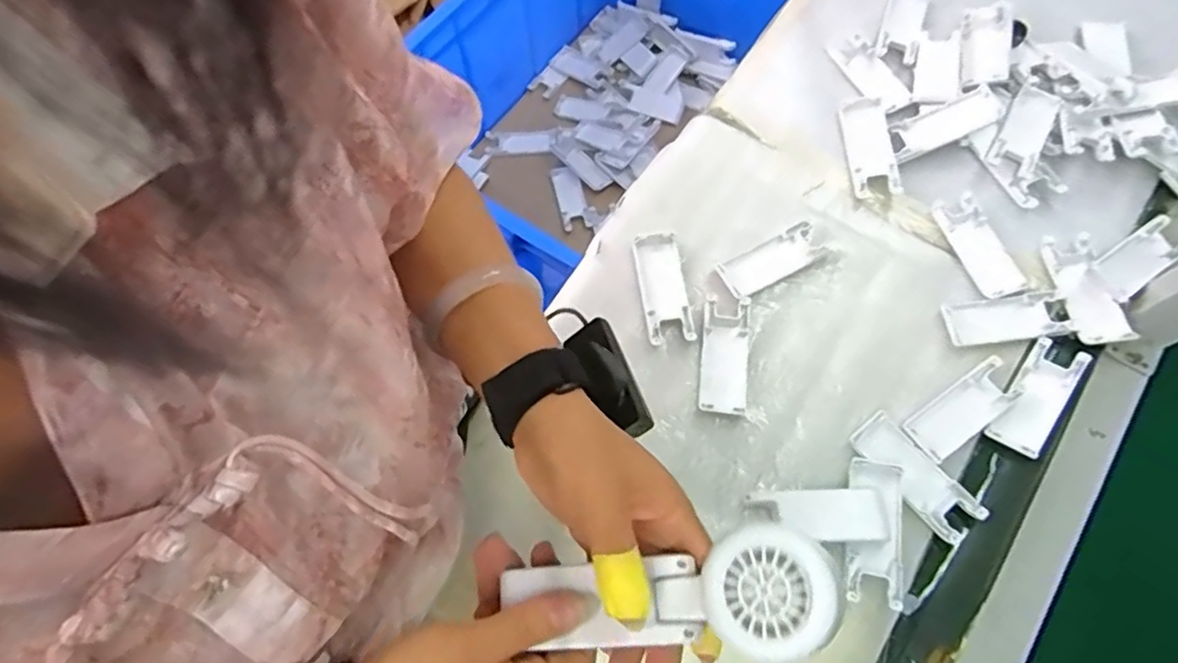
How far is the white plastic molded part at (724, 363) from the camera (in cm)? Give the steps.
Endpoints: (741, 298), (733, 415)
Actual span: about 10.0 cm
Span in pixels = sqrt((741 - 733)^2 + (415 - 298)^2) = 117 px
Focal length: about 650 px
Depth = focal length * actual span / span in pixels = 650 * 10.0 / 117 = 55.6 cm
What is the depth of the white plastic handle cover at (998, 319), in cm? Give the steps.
Endpoints: (949, 337), (1065, 321)
Actual span: about 10.1 cm
Span in pixels = sqrt((1065 - 949)^2 + (337 - 321)^2) = 117 px
Depth = focal length * actual span / span in pixels = 650 * 10.1 / 117 = 56.1 cm
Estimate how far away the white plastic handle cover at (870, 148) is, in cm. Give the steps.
Endpoints: (871, 98), (894, 194)
Actual span: about 9.5 cm
Span in pixels = sqrt((894 - 871)^2 + (194 - 98)^2) = 99 px
Depth = focal length * actual span / span in pixels = 650 * 9.5 / 99 = 62.4 cm
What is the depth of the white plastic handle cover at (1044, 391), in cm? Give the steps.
Endpoints: (1083, 351), (1025, 456)
Actual span: about 9.8 cm
Span in pixels = sqrt((1083 - 1025)^2 + (456 - 351)^2) = 120 px
Depth = focal length * actual span / span in pixels = 650 * 9.8 / 120 = 53.1 cm
